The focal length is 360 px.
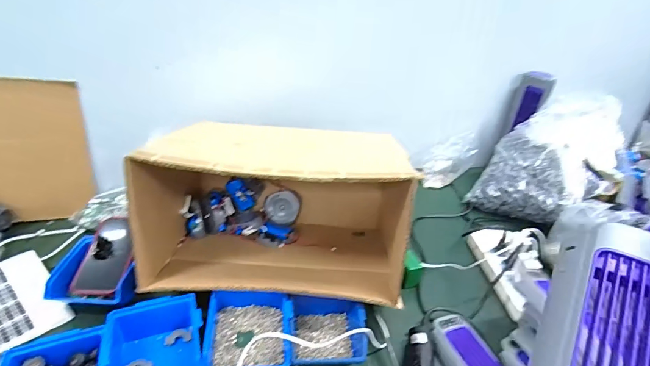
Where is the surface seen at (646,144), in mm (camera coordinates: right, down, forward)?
(1308, -157, 1483)

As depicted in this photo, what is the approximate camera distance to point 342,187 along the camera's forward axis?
835 mm

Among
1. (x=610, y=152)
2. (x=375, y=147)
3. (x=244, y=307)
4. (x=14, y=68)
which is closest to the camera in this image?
(x=244, y=307)

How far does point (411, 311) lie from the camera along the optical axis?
66.8 cm

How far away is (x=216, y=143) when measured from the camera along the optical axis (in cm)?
60.2

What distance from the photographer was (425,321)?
2.031 feet

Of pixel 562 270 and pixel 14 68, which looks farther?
pixel 14 68

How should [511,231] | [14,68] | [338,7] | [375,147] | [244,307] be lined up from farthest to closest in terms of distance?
[338,7] → [14,68] → [511,231] → [375,147] → [244,307]

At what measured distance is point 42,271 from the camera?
672 millimetres

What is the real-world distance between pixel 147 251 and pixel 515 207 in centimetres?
83.1

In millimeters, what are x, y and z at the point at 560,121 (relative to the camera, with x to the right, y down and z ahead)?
(591, -156, 918)

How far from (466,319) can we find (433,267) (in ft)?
0.446

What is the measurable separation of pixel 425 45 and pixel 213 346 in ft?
4.077

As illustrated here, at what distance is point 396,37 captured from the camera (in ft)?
4.481

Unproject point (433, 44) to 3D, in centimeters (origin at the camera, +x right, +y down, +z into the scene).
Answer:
(40.9, -52.2, 137.9)

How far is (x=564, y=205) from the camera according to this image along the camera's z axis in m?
0.835

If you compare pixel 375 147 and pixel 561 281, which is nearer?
pixel 561 281

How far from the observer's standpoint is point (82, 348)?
20.27 inches

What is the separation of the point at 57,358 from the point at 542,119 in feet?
3.663

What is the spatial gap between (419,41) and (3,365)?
4.610ft

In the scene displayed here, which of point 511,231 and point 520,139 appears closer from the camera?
point 511,231

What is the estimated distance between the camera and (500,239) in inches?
30.48

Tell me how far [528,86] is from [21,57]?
53.80 inches
